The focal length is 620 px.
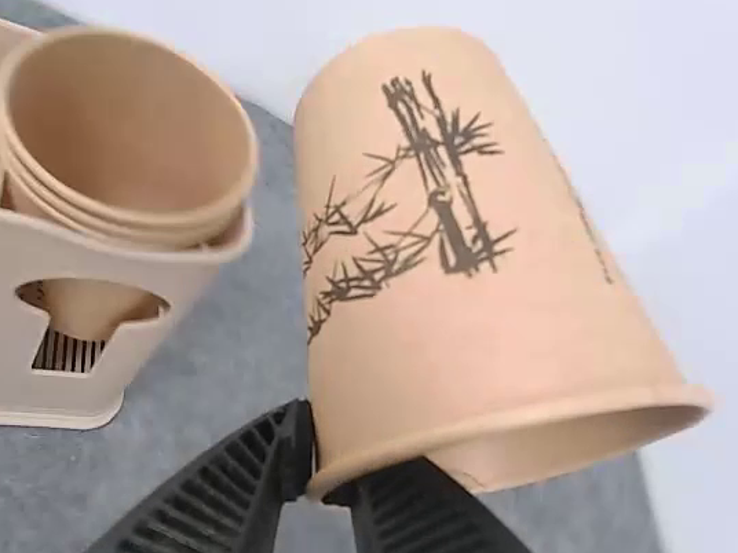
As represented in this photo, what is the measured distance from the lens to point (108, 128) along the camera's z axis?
21.9 cm

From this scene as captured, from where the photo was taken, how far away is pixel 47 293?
0.735ft

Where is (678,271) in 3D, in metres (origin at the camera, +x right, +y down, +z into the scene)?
(0.302, -0.005, 0.612)

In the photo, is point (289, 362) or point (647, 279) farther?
point (647, 279)

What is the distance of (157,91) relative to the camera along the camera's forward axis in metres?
0.209

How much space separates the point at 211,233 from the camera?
0.199m

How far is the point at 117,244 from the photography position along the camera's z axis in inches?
7.25

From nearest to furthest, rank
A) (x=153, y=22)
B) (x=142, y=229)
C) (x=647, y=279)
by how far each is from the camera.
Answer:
(x=142, y=229) → (x=153, y=22) → (x=647, y=279)

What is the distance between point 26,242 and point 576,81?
467mm

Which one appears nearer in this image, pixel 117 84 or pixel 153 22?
pixel 117 84

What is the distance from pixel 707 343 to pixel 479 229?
0.565m

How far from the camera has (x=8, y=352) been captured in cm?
23.2

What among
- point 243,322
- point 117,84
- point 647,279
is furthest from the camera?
point 647,279

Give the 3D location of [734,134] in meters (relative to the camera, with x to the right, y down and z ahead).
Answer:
(0.334, -0.130, 0.576)

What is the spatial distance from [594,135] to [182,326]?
0.412 metres

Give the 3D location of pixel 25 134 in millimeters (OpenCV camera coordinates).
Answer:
(-106, -44, 193)

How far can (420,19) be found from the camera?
1.563ft

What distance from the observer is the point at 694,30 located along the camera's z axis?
0.489 m

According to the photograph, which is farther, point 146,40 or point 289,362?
point 289,362

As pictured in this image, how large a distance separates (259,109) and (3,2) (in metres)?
0.177

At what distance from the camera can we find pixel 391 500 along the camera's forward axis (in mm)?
95

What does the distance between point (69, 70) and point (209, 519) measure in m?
0.161

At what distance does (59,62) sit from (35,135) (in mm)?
25
